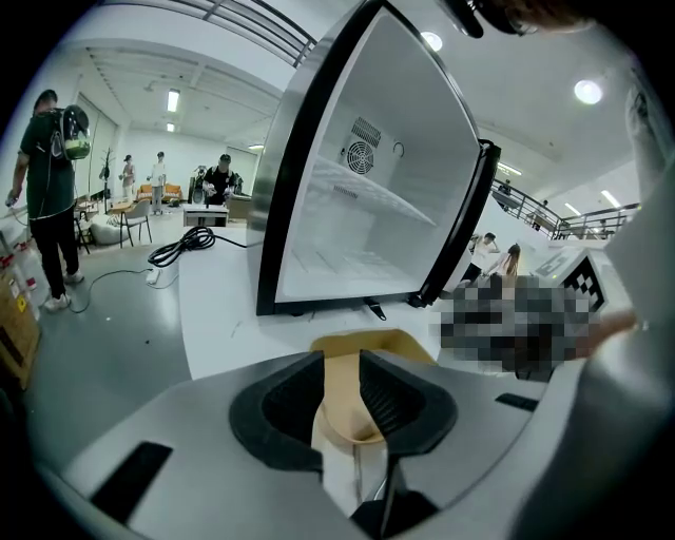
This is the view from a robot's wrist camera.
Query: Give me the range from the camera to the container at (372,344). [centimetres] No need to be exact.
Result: 21 cm
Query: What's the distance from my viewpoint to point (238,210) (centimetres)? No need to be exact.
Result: 355 cm
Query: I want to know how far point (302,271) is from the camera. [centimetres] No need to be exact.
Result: 27 cm
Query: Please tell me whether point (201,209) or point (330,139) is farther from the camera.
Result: point (201,209)
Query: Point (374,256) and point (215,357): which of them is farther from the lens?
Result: point (374,256)
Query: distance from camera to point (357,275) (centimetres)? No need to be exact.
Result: 33 cm
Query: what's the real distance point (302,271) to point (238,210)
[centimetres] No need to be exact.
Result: 447 cm
